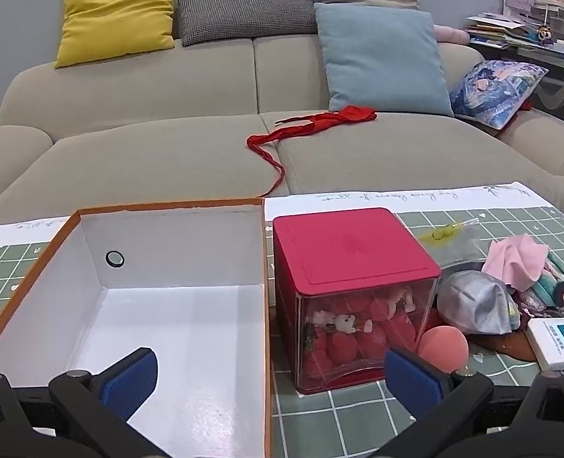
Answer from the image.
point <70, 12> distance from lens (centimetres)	111.3
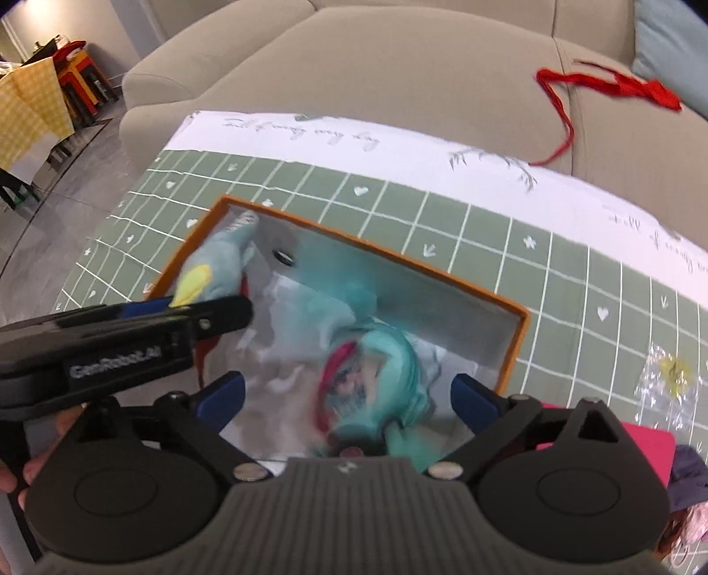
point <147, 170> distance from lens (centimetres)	42.8
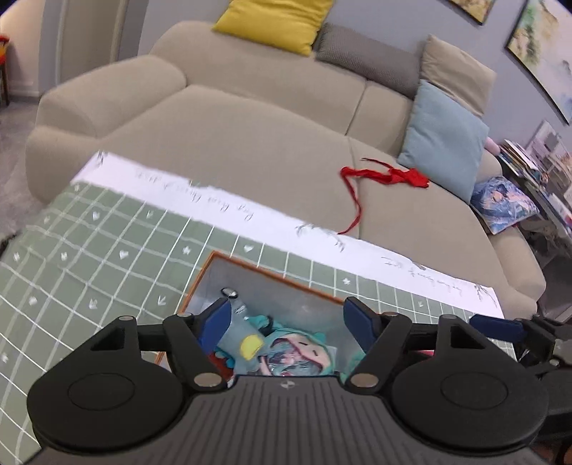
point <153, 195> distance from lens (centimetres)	45.0
